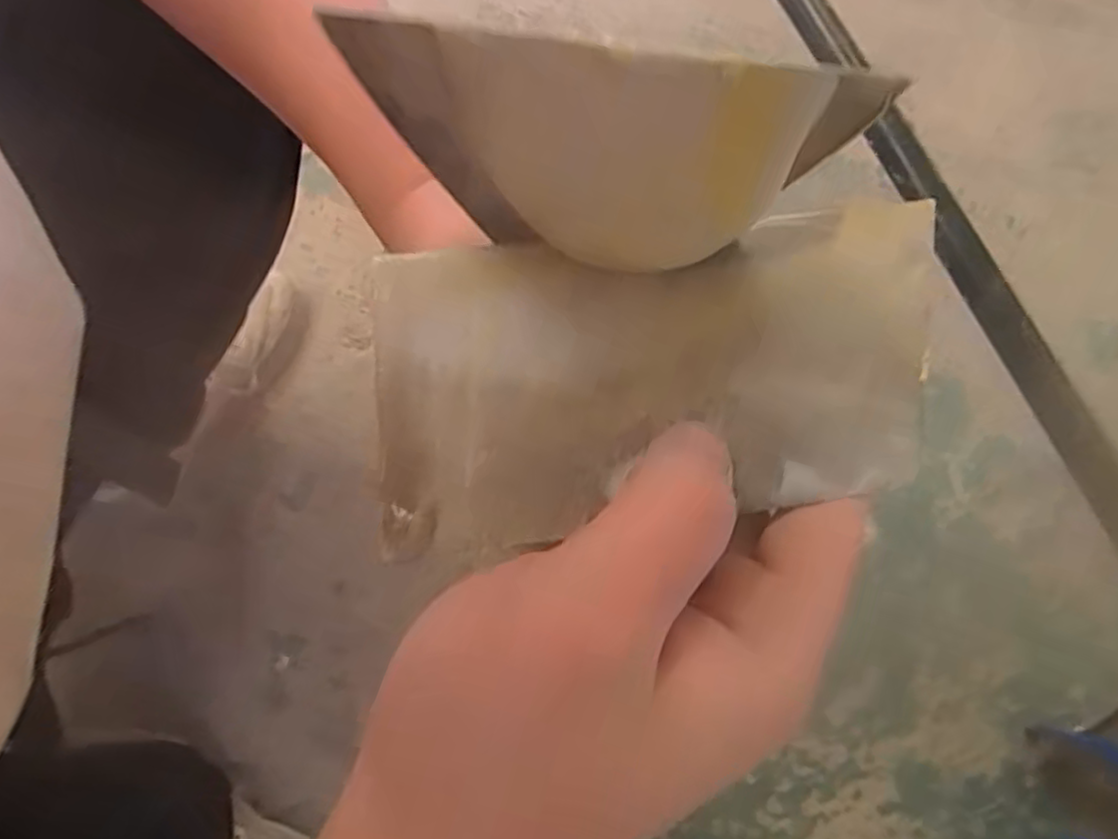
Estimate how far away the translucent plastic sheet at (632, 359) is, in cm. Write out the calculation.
Edge pixels: (376, 419), (927, 352)
Actual span: about 13.4 cm
Span in pixels = sqrt((927 - 376)^2 + (419 - 352)^2) = 555 px
Focal length: about 680 px
Depth = focal length * actual span / span in pixels = 680 * 13.4 / 555 = 16.4 cm
